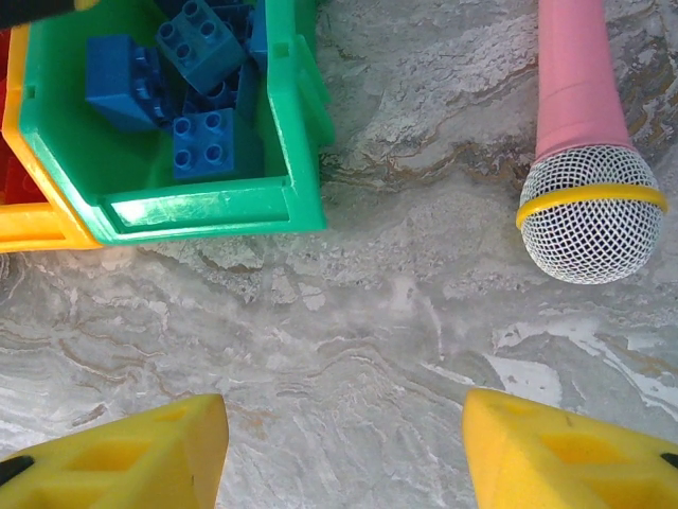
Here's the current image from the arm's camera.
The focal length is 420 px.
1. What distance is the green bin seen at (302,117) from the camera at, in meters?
0.156 m
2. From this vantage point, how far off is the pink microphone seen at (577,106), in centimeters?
16.5 cm
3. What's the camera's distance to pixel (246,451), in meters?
0.212 m
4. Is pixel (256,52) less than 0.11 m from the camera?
no
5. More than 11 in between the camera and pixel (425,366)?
no
